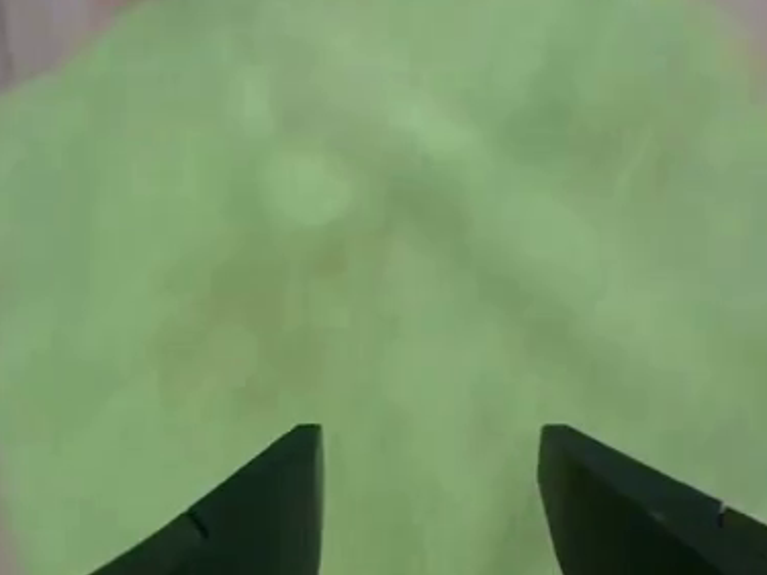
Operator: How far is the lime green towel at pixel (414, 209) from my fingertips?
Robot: Roughly 13.4 centimeters.
